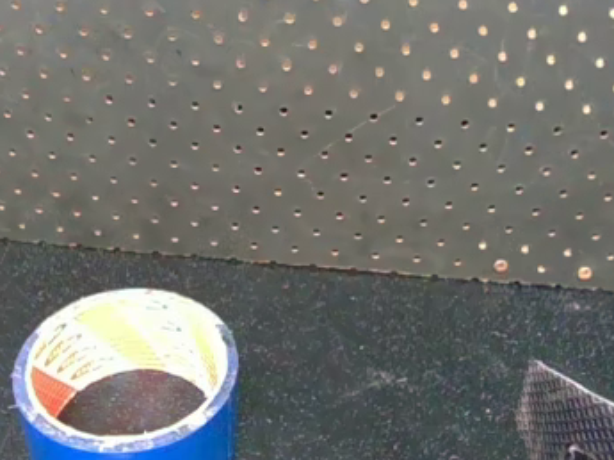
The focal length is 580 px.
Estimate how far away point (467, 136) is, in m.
0.33
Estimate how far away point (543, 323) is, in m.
0.34
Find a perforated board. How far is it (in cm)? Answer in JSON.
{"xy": [444, 72], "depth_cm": 31.4}
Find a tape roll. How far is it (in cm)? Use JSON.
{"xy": [123, 332], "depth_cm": 27.6}
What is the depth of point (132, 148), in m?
0.35
